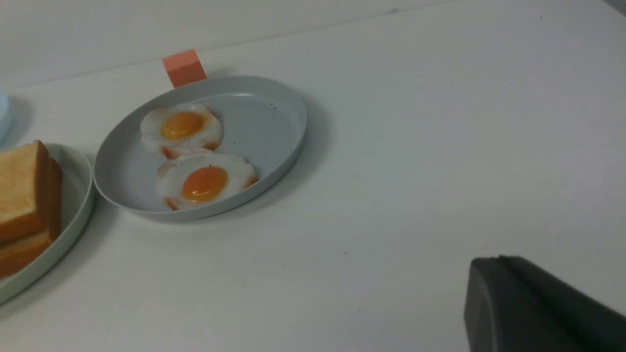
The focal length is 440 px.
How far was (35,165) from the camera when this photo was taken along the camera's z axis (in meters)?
0.360

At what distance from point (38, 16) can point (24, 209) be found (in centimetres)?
31.1

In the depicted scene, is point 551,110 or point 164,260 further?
point 551,110

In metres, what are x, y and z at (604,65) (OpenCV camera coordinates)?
(0.253, -0.106, 0.399)

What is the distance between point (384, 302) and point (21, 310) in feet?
0.808

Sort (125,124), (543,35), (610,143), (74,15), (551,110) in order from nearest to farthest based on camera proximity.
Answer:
(610,143), (551,110), (125,124), (543,35), (74,15)

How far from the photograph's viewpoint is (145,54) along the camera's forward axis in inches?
21.84

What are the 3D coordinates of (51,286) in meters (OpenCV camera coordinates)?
(-0.192, 0.073, 0.315)

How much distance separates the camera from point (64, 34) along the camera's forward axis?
52.9cm

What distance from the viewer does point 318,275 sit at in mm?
288

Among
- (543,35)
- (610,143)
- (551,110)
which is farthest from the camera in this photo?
(543,35)

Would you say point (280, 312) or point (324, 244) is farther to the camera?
point (324, 244)

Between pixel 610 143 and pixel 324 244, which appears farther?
pixel 610 143

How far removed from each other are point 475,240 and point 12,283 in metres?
0.312

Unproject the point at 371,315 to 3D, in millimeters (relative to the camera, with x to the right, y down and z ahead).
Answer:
(29, 78, 262)

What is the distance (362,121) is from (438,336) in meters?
0.208

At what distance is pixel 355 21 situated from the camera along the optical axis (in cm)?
54.1

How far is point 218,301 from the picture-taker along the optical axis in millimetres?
285

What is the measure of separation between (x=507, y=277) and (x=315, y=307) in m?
0.189

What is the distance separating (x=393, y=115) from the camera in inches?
15.60

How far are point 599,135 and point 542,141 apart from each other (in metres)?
0.041

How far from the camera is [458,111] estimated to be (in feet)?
1.265

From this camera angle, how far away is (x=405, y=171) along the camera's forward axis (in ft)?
1.126
